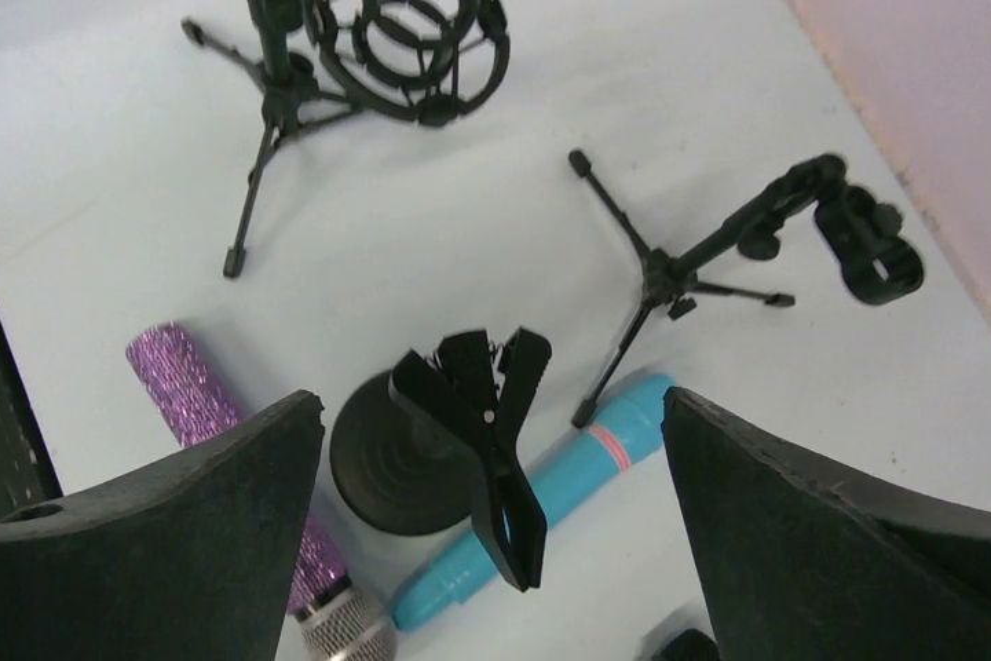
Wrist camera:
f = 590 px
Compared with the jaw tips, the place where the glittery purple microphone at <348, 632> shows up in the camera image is lower.
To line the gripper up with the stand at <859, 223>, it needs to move 16.8 cm to the right.
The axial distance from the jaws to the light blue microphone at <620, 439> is 10.9 cm.
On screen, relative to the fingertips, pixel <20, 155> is higher.
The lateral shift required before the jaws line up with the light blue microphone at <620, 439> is 8.3 cm to the right.
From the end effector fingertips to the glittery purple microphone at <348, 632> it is 23.4 cm.
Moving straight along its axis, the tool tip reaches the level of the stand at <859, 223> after 12.8 cm.
